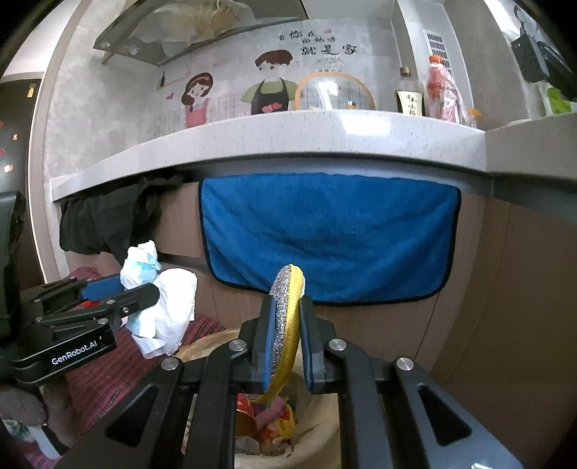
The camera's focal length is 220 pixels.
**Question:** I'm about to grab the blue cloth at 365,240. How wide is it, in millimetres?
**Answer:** 167 mm

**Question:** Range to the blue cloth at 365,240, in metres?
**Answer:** 0.259 m

